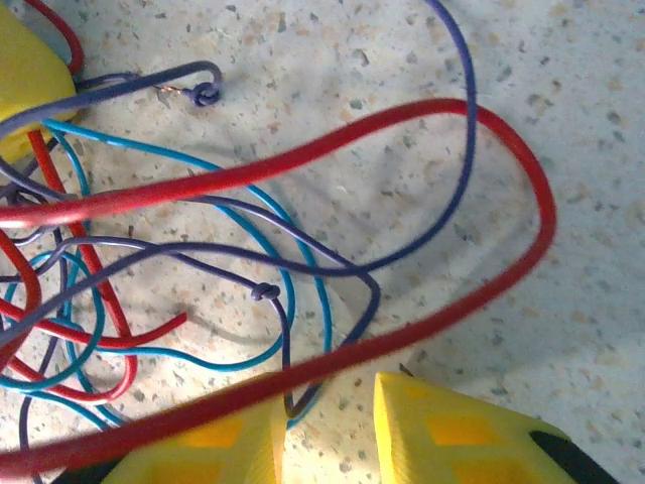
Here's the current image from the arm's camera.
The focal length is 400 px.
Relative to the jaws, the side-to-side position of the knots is 0.7 in left.
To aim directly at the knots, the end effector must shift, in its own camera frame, up.
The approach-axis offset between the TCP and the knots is 0.6 in.
